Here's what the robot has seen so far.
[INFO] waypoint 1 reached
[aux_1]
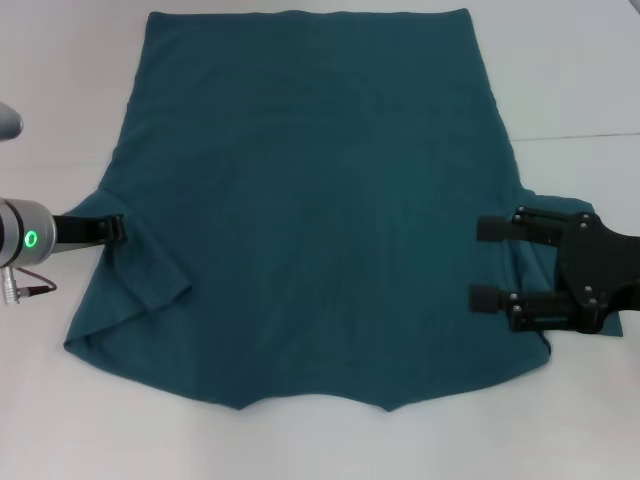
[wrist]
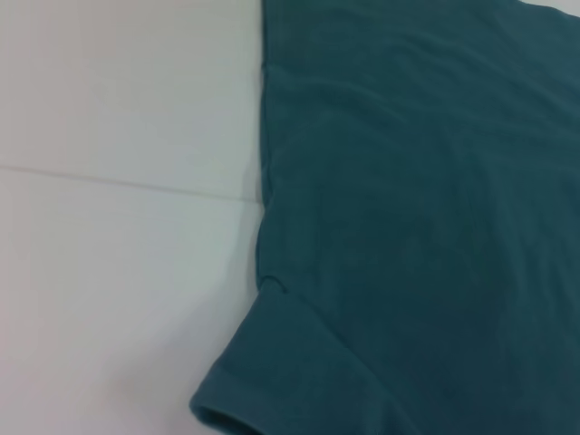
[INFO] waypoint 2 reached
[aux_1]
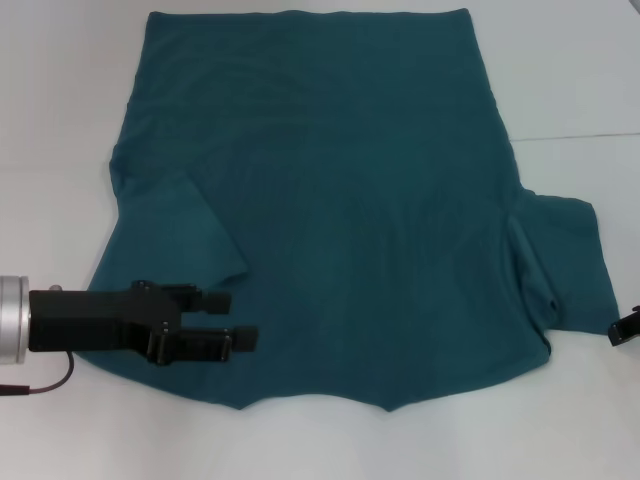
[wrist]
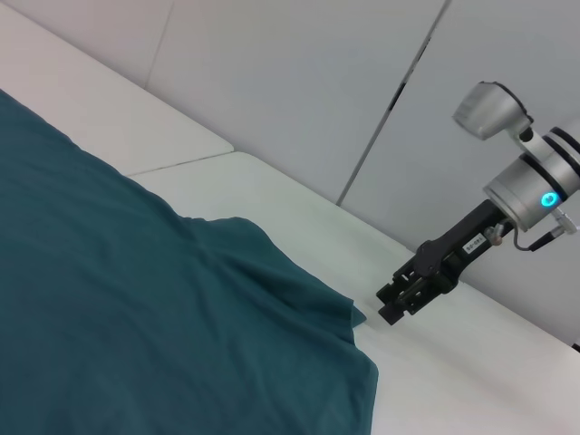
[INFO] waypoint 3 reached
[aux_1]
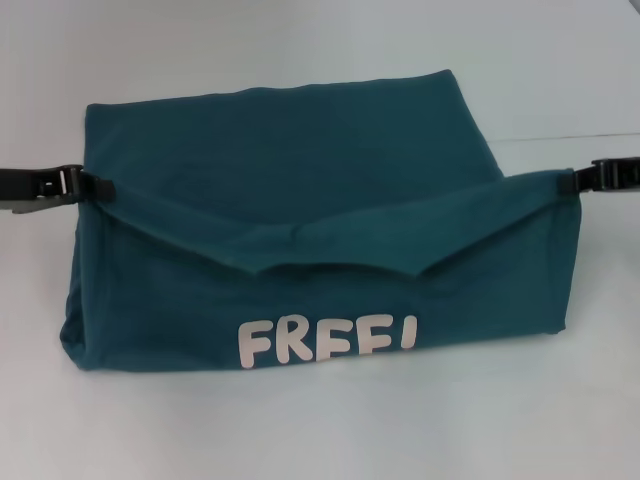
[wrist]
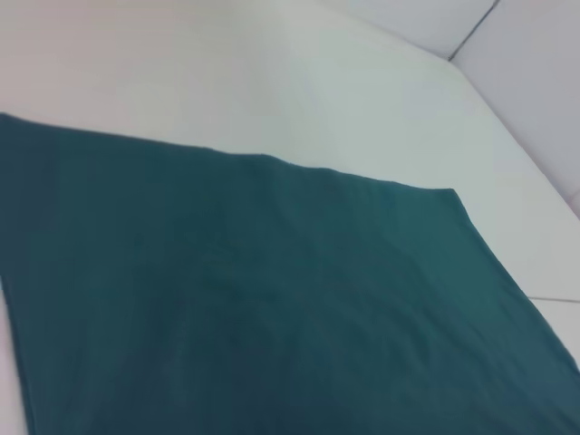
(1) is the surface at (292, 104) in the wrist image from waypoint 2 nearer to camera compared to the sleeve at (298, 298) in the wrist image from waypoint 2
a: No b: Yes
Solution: a
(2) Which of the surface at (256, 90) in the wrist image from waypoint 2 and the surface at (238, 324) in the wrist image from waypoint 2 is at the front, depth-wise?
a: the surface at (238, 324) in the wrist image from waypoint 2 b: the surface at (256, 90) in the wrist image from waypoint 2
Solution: a
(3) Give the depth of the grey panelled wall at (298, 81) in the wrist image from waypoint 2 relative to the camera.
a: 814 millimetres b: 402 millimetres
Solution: a
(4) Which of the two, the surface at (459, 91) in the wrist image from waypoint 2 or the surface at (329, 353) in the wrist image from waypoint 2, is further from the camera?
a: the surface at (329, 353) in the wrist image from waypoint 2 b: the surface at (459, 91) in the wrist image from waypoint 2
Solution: b
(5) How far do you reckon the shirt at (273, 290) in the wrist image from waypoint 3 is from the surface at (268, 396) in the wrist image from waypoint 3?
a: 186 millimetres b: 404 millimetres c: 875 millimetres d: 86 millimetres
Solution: d
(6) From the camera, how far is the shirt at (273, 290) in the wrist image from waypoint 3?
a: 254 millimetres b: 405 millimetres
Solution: b
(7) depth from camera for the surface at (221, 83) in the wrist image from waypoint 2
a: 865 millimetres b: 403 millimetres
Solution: a
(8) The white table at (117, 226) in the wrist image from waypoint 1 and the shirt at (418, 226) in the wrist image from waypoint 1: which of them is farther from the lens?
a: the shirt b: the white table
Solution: a
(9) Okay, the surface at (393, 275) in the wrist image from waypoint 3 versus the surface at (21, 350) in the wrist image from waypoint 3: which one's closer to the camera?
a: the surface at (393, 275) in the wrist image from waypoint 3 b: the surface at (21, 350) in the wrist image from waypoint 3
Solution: b
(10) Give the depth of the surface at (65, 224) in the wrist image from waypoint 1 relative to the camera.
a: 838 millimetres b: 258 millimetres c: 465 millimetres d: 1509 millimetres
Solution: b
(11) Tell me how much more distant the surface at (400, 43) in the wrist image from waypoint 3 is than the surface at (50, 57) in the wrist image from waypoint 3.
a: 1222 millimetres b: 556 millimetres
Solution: b
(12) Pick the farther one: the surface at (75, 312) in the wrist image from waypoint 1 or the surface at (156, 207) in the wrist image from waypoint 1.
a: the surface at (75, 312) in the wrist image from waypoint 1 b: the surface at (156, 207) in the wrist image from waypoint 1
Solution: b
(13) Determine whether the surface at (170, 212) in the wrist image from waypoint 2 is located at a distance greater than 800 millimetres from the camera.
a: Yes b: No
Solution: b
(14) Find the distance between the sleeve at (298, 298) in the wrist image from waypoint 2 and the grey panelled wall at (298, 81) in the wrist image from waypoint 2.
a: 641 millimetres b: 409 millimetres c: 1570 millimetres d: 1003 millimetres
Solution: b
